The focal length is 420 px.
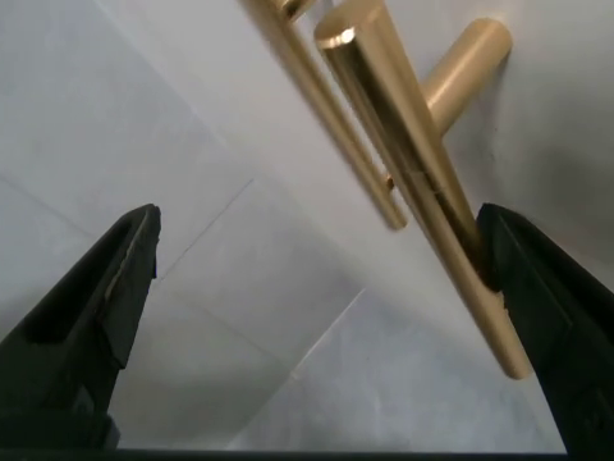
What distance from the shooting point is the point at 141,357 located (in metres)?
0.628

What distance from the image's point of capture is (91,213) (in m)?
0.495

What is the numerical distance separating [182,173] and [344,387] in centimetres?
51.7

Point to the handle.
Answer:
(418, 179)

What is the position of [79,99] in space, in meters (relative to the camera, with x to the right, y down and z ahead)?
(-0.242, -0.140, 0.438)

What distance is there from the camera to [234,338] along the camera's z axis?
701mm

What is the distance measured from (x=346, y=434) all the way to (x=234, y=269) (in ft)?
1.244

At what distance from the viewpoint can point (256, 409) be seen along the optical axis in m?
0.811

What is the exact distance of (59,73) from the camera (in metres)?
0.419

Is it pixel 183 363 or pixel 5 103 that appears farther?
pixel 183 363

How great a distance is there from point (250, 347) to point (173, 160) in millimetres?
364

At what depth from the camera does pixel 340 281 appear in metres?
0.769

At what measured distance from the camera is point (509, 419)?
63.0cm

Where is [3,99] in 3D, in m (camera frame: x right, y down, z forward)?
(-0.301, -0.130, 0.405)

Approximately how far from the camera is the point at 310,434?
2.660ft

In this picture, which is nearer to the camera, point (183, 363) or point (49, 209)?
point (49, 209)

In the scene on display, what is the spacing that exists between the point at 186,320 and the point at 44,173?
11.55 inches

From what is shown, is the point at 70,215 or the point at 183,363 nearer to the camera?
the point at 70,215
